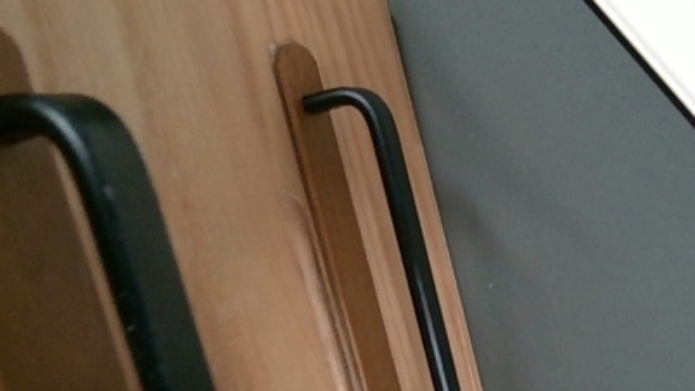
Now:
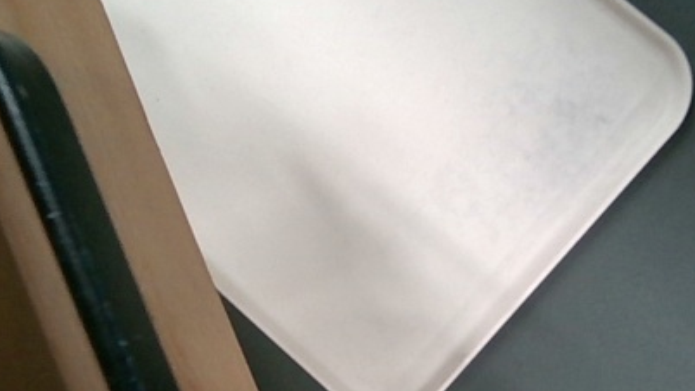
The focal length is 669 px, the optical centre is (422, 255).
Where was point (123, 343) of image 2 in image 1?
on the gripper
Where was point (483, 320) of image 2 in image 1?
out of view
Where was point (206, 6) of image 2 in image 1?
out of view
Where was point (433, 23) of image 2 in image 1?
out of view
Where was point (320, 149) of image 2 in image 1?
out of view
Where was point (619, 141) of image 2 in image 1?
out of view
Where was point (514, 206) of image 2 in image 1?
out of view
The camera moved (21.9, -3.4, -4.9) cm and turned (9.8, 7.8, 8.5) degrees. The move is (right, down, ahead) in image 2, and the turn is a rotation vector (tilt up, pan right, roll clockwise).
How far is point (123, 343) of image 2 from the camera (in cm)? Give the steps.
In image 1: it moves with the camera, so can't triangulate
Depth by eye ≈ 11.9 cm
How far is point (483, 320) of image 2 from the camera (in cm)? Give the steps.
In image 1: out of view, so can't triangulate
Depth by eye ≈ 38.8 cm
